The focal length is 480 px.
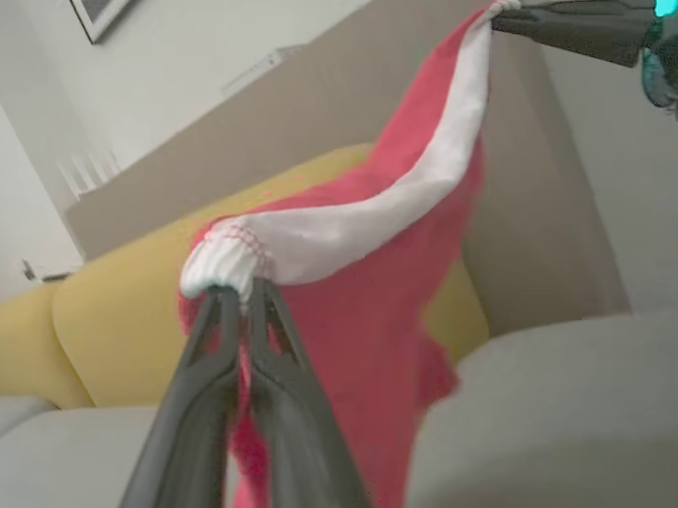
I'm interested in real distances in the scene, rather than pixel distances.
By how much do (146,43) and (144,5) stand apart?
0.362ft

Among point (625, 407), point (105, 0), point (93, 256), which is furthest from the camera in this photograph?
point (93, 256)

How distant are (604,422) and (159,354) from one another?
874 millimetres

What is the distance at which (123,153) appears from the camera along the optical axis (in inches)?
66.53

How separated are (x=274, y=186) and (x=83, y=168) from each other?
1.188 meters

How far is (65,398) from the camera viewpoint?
1.433 m

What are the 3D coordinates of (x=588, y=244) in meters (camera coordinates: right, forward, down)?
(0.413, 0.892, -0.016)

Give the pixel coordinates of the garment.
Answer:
[367,322]

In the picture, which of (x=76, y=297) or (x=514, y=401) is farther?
(x=76, y=297)

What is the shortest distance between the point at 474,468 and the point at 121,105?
5.318 ft

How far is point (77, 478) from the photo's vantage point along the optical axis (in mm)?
732

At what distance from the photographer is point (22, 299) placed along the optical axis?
1.478m

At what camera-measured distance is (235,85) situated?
1113 mm

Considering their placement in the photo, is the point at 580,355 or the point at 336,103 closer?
the point at 580,355

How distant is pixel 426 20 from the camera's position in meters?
0.833

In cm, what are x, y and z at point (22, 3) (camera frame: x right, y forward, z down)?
(-121.4, 162.6, -98.7)

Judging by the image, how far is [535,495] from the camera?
410 millimetres

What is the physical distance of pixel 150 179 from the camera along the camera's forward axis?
51.49 inches
